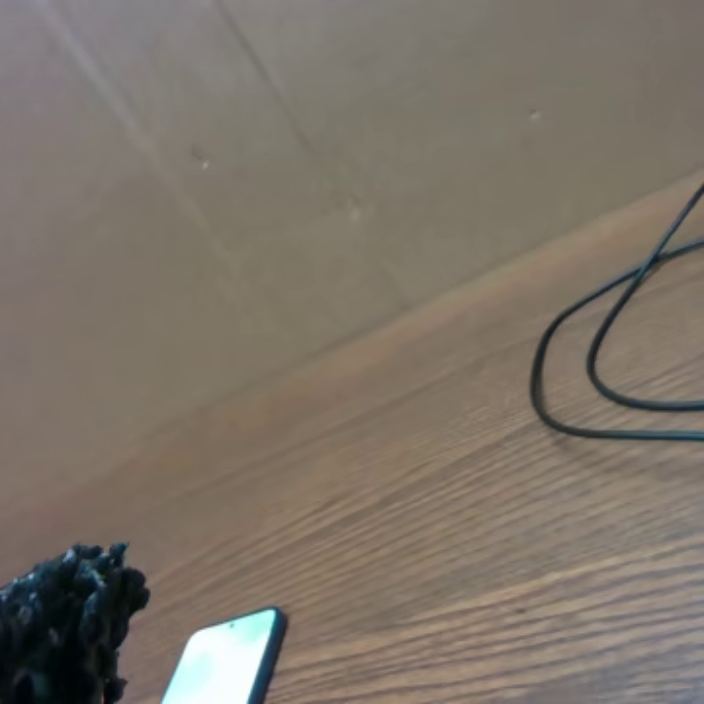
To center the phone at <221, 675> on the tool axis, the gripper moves 12 cm left and 24 cm down.
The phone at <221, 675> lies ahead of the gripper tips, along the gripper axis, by 17 cm.
